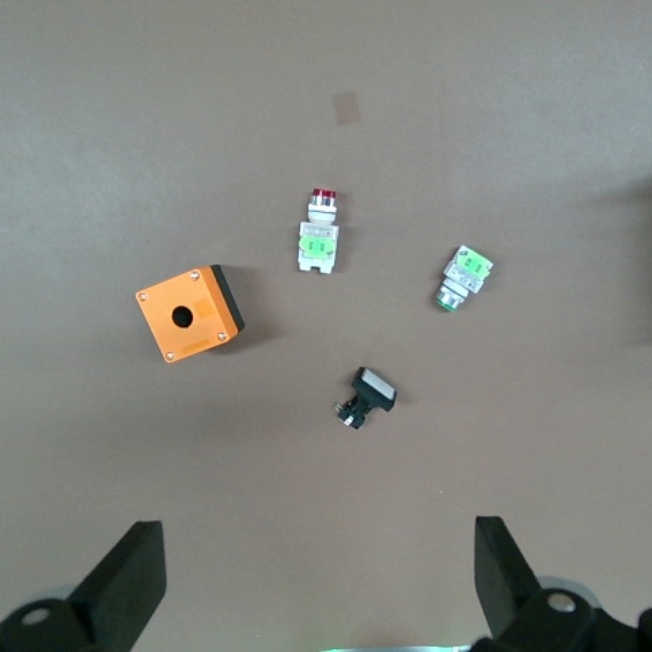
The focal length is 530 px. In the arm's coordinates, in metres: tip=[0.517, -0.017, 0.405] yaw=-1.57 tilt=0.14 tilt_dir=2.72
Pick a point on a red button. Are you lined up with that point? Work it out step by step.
Red button: at (318, 238)
Spot straight below the gripper: (368, 305)
Offset right in the picture ≈ -0.049 m
Offset up in the picture ≈ 0.073 m
Picture right, in the arm's axes = (cos(yaw), sin(yaw)) = (cos(-1.57), sin(-1.57)) = (0.001, -1.000)
Picture up, in the arm's axes = (-sin(yaw), cos(yaw)) = (1.000, 0.001)
Move = offset right · picture right + offset up · picture up = -0.049 · (0.001, -1.000) + 0.073 · (1.000, 0.001) = (0.073, 0.049) m
Target = tip + move = (0.517, -0.017) + (0.073, 0.049) = (0.590, 0.032) m
Length of the move = √(0.073² + 0.049²) = 0.088 m
Lined up (within 0.02 m)? 0.088 ≥ 0.02, so no
